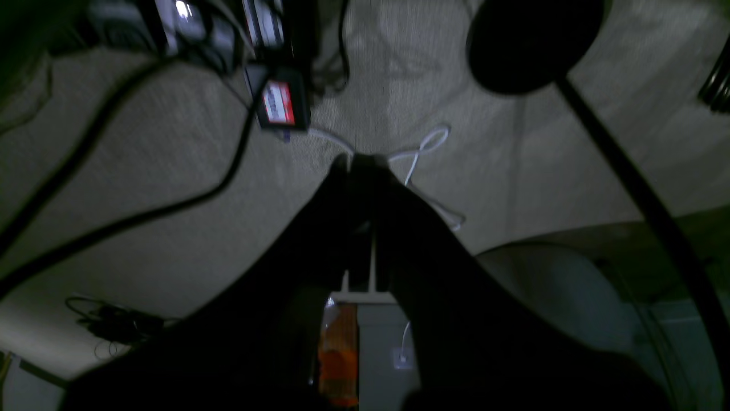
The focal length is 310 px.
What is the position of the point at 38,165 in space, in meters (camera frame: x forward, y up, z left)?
(0.727, 0.095, 0.774)

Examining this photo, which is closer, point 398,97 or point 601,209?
point 398,97

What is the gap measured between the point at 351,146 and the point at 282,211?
300mm

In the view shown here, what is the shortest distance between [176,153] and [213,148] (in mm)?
92

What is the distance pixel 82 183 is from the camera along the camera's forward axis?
30.73 inches

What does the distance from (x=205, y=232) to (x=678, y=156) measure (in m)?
1.29

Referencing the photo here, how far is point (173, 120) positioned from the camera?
65.5cm

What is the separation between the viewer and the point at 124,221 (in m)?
0.90

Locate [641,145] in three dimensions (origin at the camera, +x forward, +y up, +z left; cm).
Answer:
(73.0, 14.2, -65.1)

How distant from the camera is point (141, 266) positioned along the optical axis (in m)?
1.07

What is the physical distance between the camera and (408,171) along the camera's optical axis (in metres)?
0.79

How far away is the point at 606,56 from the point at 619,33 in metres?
0.04

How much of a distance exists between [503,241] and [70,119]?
1164 mm

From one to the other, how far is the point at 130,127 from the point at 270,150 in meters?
0.29

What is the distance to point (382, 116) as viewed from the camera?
2.192 ft

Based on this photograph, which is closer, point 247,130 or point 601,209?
point 247,130

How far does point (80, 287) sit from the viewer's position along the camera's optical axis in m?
1.18

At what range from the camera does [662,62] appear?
57.8 centimetres

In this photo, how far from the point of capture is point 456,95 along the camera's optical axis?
2.063 feet

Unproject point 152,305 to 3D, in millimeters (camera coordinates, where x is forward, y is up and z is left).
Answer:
(1317, -422, 903)
